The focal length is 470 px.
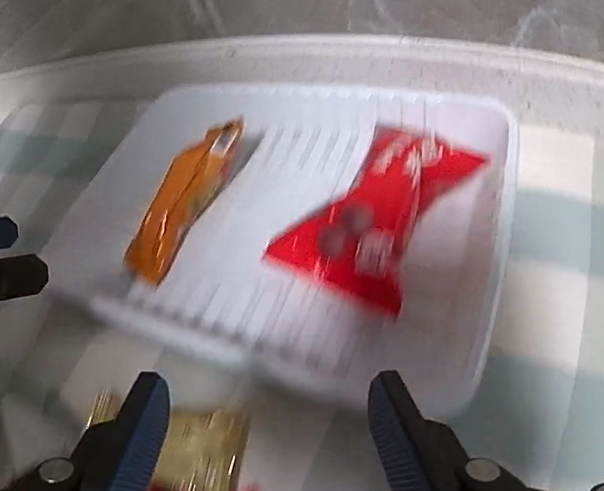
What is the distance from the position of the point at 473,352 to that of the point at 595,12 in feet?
0.658

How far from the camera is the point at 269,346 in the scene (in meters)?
0.234

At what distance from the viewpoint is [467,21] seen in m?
0.244

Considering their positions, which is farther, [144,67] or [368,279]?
[144,67]

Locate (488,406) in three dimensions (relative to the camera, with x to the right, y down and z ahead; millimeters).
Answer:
(86, 72, 190)

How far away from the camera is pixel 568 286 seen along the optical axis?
212 mm

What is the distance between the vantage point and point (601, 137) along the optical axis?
0.794 feet

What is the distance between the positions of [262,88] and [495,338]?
0.771 feet

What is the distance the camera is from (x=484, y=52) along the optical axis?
0.824 ft

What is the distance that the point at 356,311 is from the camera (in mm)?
235

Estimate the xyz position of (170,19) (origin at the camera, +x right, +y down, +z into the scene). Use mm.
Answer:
(-103, -184, 331)

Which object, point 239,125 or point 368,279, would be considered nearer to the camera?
point 368,279

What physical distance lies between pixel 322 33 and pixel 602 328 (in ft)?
0.829

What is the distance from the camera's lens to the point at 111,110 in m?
0.416

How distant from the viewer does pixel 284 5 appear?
0.942ft

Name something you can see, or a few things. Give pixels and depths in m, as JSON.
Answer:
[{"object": "tray", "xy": [485, 313], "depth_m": 0.186}, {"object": "gold packet", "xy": [205, 443], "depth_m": 0.198}]

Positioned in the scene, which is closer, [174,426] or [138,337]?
[174,426]
